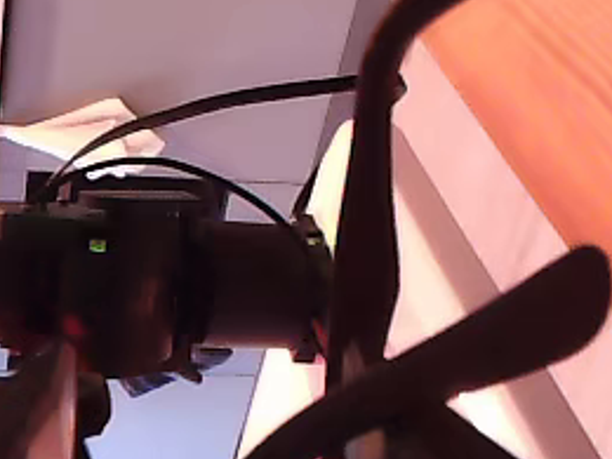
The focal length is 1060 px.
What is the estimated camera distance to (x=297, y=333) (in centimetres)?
51.6

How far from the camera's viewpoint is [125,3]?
7.271 feet

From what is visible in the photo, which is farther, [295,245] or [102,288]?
[295,245]

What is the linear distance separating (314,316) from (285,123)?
1.951 m

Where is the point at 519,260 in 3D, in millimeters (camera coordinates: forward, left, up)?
(411, -79, -11)

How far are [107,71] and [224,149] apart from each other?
336 mm

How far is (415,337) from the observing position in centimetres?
45.3

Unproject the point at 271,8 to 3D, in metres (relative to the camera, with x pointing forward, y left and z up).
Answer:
(2.294, 0.073, 0.481)

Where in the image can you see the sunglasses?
(366, 358)

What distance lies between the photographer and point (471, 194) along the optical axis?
449 mm

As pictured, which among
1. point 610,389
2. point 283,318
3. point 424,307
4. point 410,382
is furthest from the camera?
point 283,318

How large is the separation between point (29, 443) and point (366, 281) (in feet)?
0.189

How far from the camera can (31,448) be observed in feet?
0.342

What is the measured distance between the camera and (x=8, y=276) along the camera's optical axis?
18.47 inches

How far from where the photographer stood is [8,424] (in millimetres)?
105

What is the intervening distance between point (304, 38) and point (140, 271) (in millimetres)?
1940

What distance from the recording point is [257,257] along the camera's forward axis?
1.656 feet

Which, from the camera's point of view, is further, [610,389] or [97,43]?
[97,43]
